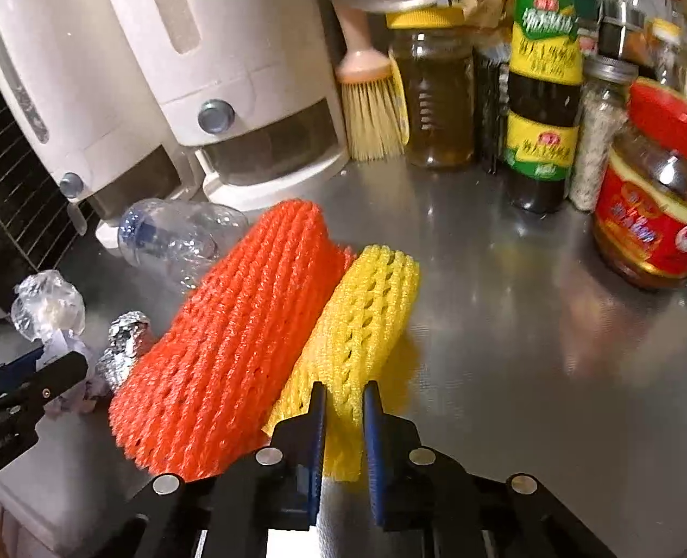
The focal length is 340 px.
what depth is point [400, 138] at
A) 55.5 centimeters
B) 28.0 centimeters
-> B)
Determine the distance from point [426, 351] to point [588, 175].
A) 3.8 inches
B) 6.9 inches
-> B)
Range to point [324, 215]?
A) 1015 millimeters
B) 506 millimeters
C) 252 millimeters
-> C)
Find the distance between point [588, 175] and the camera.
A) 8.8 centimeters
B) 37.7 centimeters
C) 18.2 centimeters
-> C)
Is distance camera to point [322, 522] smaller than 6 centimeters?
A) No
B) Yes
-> A)
